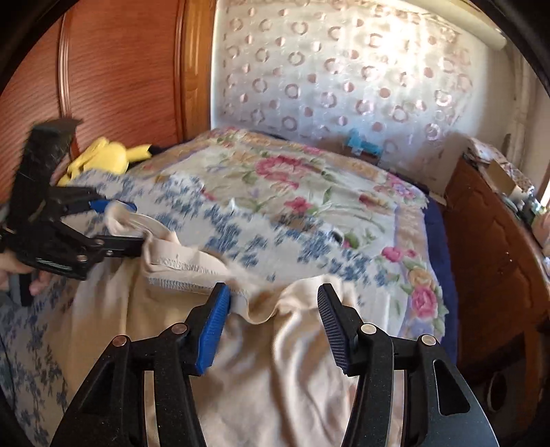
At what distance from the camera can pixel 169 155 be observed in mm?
860

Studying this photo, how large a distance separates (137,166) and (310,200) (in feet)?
2.40

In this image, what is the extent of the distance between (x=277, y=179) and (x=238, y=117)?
135.7 centimetres

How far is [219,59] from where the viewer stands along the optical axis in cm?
145.1

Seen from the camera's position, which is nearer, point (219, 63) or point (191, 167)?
point (191, 167)

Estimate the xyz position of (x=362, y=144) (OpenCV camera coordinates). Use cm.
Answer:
(70.6, -74.6, 149.3)

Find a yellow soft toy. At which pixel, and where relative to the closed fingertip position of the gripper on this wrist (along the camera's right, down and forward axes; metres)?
(102,158), offset (-0.627, -0.328, 0.436)

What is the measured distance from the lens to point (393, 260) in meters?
0.61

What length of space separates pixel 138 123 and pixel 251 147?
62.3 cm

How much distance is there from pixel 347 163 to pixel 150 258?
3.711ft

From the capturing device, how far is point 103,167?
0.57m

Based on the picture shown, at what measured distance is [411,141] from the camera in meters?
1.34

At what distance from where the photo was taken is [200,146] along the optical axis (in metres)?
1.00

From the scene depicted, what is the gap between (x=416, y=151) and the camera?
4.472 feet

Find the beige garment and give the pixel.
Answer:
[275, 378]

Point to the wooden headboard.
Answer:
[113,79]

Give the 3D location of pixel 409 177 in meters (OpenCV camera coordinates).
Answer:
(1.151, -0.511, 1.505)

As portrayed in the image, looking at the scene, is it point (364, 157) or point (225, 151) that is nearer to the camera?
point (225, 151)

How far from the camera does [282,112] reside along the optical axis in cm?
164.9

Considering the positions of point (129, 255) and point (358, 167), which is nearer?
point (129, 255)
